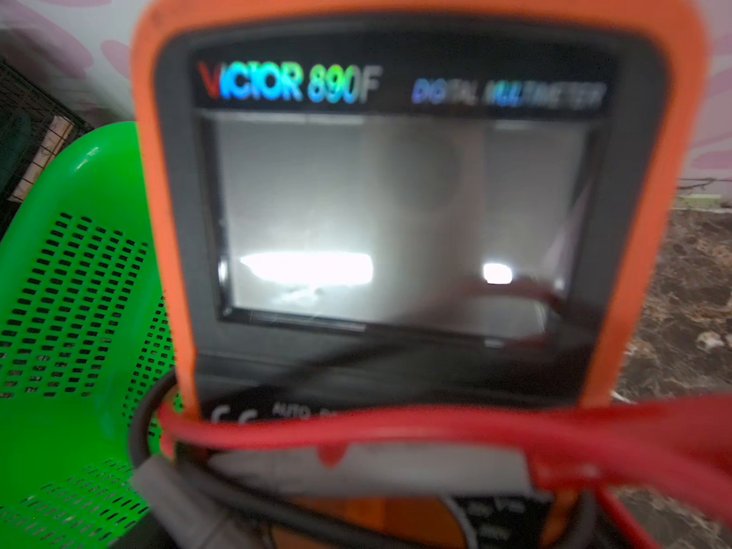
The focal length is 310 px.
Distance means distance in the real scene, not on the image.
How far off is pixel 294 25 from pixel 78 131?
1.067 ft

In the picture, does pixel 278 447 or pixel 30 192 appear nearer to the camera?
pixel 278 447

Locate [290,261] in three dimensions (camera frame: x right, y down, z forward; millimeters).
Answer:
(-15, -2, 61)

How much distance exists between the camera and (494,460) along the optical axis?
53mm

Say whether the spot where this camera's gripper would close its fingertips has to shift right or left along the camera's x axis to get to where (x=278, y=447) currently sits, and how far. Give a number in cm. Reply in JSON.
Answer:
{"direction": "left", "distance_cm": 2.0}

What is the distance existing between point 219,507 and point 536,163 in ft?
0.274

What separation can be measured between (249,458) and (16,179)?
13.02 inches

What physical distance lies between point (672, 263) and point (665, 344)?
0.196 feet

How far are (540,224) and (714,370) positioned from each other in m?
0.274

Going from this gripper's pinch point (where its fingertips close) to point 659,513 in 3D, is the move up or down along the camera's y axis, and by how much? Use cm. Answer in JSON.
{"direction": "down", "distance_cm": 9.3}

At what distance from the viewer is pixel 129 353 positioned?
0.284 m

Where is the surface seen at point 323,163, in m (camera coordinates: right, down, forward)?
(-0.007, -0.019, 0.056)

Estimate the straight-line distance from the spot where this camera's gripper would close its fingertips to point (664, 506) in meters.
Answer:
0.233

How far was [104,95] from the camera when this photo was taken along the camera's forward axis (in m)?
0.284

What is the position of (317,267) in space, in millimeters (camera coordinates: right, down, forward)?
(-9, -1, 60)

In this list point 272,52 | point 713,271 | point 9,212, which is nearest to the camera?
point 272,52

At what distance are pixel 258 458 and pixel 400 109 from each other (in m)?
0.068

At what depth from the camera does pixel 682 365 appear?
0.213 meters

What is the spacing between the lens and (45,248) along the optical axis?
0.230 m

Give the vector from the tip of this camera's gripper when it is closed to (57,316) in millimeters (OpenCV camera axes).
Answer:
(-240, -21, 147)

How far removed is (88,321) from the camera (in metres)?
0.258

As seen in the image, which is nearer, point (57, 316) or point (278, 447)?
point (278, 447)

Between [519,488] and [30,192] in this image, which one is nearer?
[519,488]

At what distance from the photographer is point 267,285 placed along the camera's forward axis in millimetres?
63

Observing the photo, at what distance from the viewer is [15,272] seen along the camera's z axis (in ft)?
0.718

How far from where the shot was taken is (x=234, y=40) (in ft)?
0.171

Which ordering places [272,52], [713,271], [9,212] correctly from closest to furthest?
[272,52]
[713,271]
[9,212]
